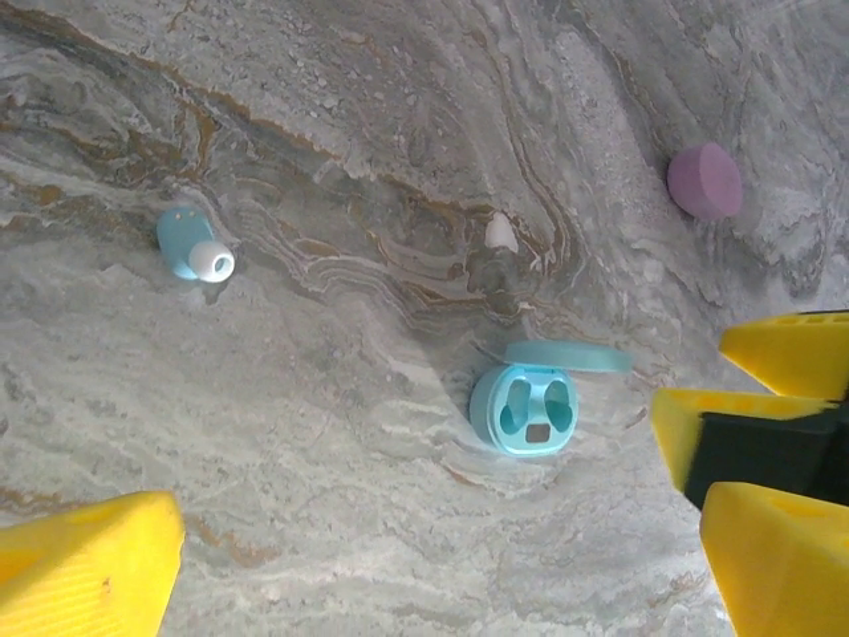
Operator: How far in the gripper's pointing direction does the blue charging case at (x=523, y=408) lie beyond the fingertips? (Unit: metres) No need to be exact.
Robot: 0.12
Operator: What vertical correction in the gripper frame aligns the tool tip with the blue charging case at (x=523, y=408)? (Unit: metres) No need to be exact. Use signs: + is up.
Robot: -0.06
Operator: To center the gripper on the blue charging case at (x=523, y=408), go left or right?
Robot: right
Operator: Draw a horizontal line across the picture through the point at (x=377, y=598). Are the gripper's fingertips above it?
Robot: yes
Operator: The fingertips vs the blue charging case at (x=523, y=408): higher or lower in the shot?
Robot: lower
